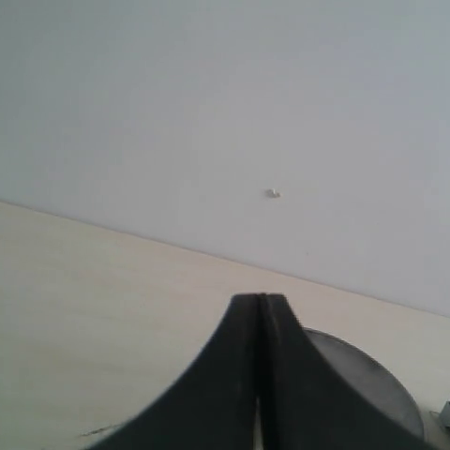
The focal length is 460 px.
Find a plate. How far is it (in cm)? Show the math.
Position in the image: (367, 384)
Endpoints: (308, 328), (423, 423)
Size in the image = sqrt((423 - 308)**2 + (423 - 328)**2) = 149 px
Actual size ~ 16.3 cm
Depth = focal length * actual size / size in the image = 460 * 16.3 / 149 = 50.3 cm
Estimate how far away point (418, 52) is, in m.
0.617
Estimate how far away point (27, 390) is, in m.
0.376
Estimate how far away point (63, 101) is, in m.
0.612
